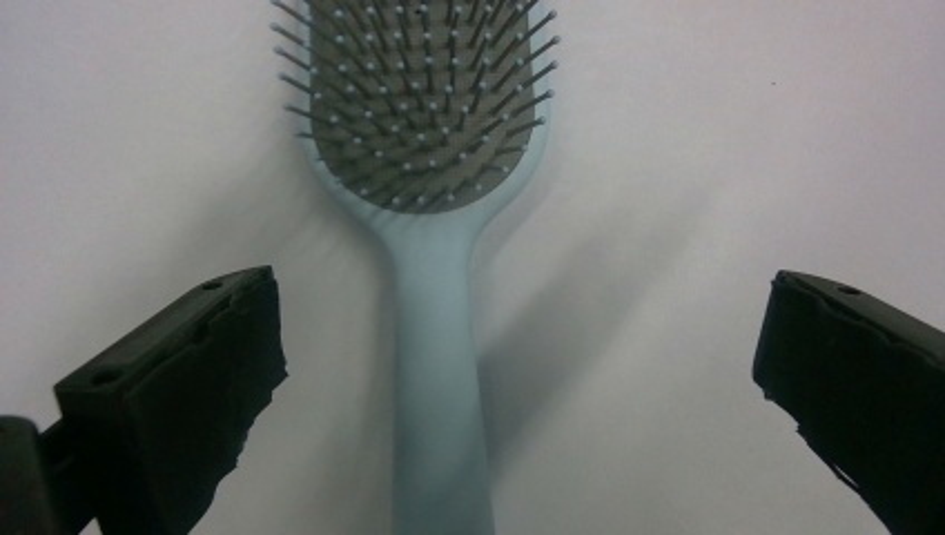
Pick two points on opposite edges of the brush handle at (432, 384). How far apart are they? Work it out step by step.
Real size ≈ 2.2 cm
Endpoints: (396, 385), (479, 384)
Size in the image = √((479 − 396)² + (385 − 384)²) = 83 px
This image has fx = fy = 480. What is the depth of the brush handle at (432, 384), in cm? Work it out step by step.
Distance = focal length × real size / size in the image = 480 × 2.2 / 83 = 12.7 cm
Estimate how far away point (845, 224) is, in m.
0.153
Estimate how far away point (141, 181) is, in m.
0.150
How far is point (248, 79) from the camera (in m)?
0.152
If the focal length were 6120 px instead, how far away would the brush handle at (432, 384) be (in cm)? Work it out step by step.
Distance = focal length × real size / size in the image = 6120 × 2.2 / 83 = 162.2 cm
